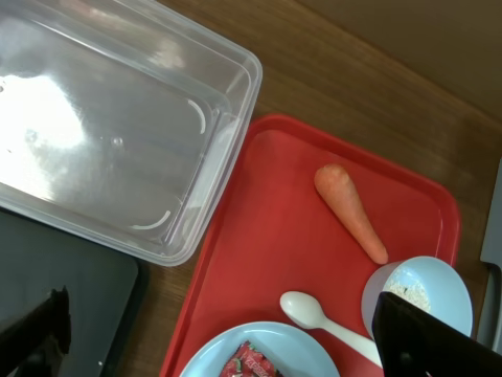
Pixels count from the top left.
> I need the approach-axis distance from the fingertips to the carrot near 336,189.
Something like 25.4 cm.
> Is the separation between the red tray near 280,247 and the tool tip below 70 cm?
yes
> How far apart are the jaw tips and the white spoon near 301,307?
That's about 28.8 cm.
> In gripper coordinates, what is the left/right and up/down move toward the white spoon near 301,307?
Go 8.1 cm to the right and 19.5 cm down.
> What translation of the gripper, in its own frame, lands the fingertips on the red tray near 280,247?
Using the gripper's own axes, the move from the fingertips to the red tray near 280,247 is 6.1 cm to the right, 14.8 cm down and 23.5 cm forward.
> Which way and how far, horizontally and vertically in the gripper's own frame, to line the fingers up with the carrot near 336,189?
The in-plane displacement from the gripper axis to the carrot near 336,189 amounts to 11.8 cm to the right and 8.6 cm down.
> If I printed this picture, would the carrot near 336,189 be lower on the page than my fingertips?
No.
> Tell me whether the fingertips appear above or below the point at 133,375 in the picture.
In the picture, the fingertips are above the point at 133,375.
